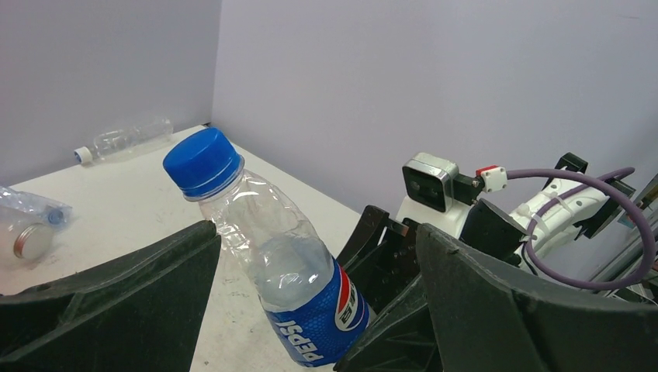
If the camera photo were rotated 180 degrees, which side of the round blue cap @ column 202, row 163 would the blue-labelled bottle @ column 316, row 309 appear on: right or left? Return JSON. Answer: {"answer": "left"}
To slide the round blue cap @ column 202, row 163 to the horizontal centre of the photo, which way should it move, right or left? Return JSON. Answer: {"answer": "right"}
